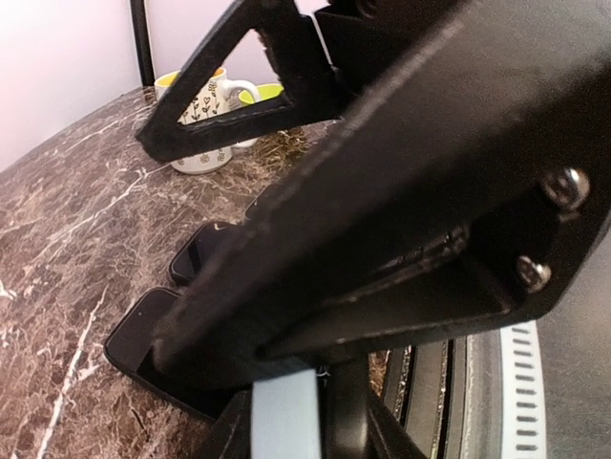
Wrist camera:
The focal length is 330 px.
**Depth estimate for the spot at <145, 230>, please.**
Approx. 31.5 cm

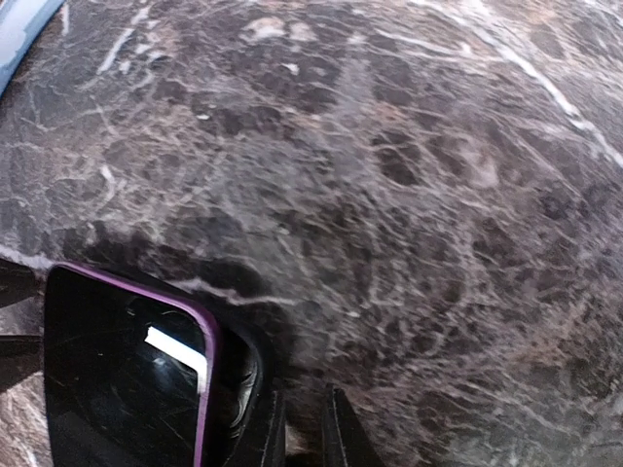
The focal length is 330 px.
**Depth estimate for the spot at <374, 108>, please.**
Approx. 10.0 cm

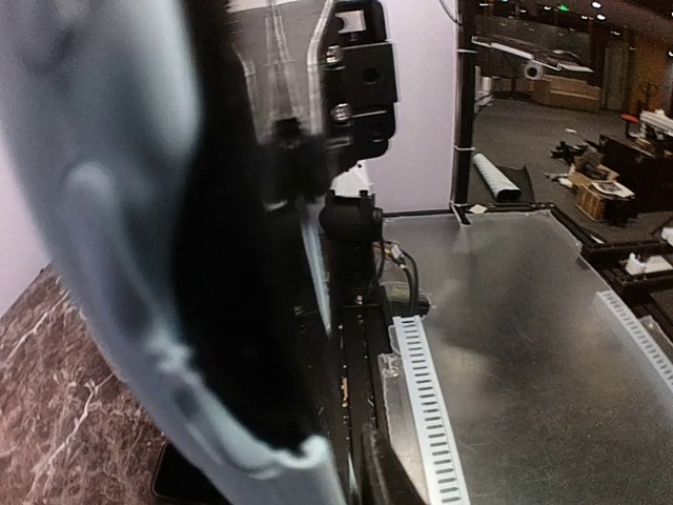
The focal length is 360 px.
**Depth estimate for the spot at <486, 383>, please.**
Approx. 39.1 cm

